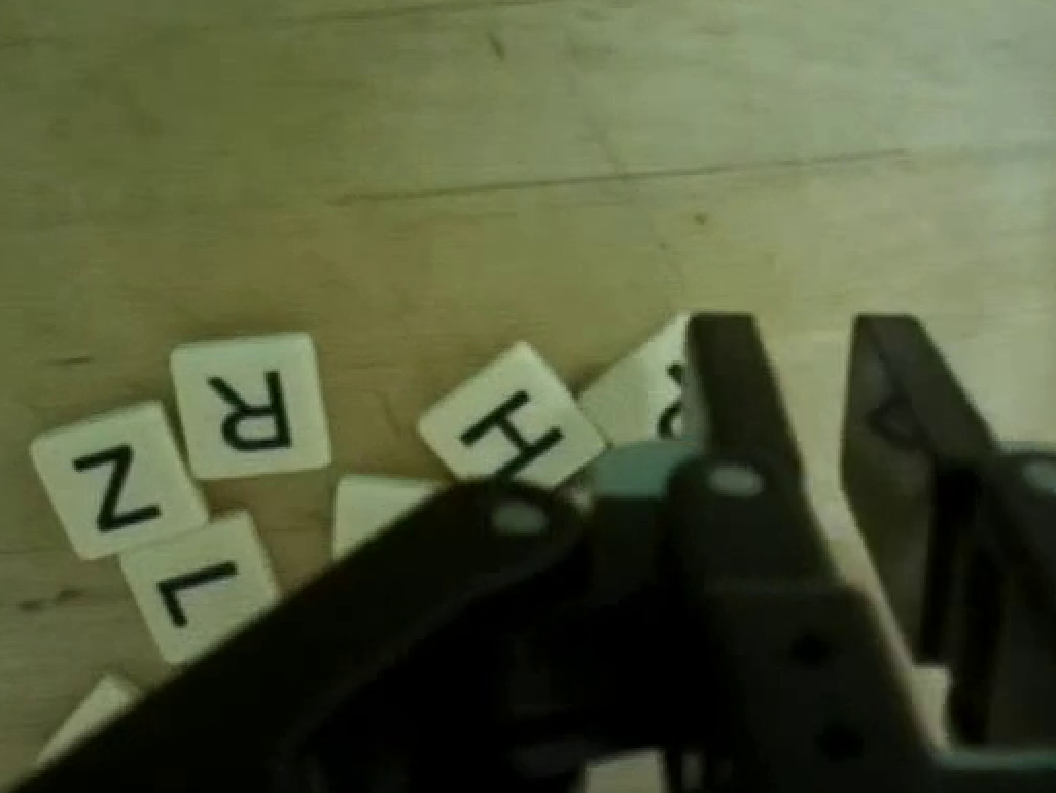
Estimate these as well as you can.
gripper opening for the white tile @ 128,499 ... 2 cm.
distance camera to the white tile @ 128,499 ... 20 cm.
